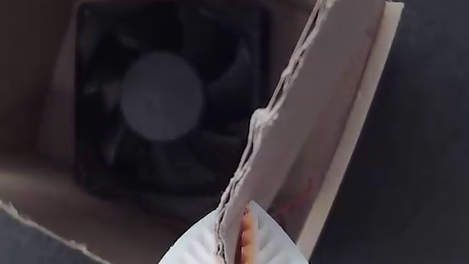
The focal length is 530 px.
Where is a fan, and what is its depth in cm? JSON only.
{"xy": [170, 71], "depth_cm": 23.7}
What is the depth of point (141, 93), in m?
0.241
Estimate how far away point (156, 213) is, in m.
0.262
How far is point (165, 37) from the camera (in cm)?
23.8
